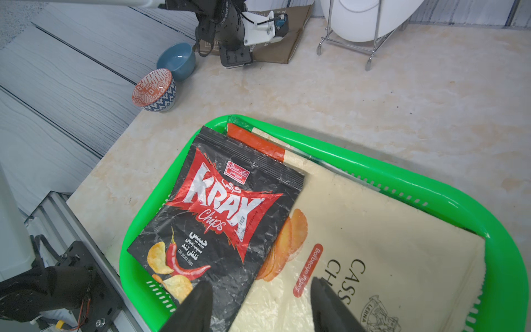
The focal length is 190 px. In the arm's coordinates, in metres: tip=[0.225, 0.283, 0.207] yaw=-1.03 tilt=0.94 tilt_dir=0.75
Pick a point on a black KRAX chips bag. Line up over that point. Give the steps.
Black KRAX chips bag: at (209, 236)
Going straight down, the gripper lands at: (291, 278)
Gap right in the picture ≈ -0.094 m
Gap up in the picture ≈ 0.040 m
Picture right, in the arm's axes = (cos(yaw), sin(yaw)) = (cos(-1.03), sin(-1.03)) = (0.515, -0.857)
Picture up, in the arm's axes = (-sin(yaw), cos(yaw)) = (0.857, 0.515)
Move = gap right × picture right + gap up × picture up = -0.094 × (0.515, -0.857) + 0.040 × (0.857, 0.515) = (-0.014, 0.101) m
Target = tip + move = (0.225, 0.283) + (-0.014, 0.101) = (0.211, 0.384) m
Length of the move = √((-0.014)² + 0.101²) = 0.102 m
Lined up already (within 0.02 m)? 0.102 ≥ 0.02, so no
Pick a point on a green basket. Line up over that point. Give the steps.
Green basket: at (437, 199)
Going straight down, the gripper lands at: (291, 278)
Gap right in the picture ≈ 0.142 m
Gap up in the picture ≈ 0.064 m
Picture right, in the arm's axes = (cos(yaw), sin(yaw)) = (cos(-1.03), sin(-1.03)) = (0.515, -0.857)
Picture up, in the arm's axes = (-sin(yaw), cos(yaw)) = (0.857, 0.515)
Move = gap right × picture right + gap up × picture up = 0.142 × (0.515, -0.857) + 0.064 × (0.857, 0.515) = (0.128, -0.089) m
Target = tip + move = (0.225, 0.283) + (0.128, -0.089) = (0.353, 0.194) m
Length of the move = √(0.128² + (-0.089)²) = 0.156 m
Lined up already (within 0.02 m)? 0.156 ≥ 0.02, so no
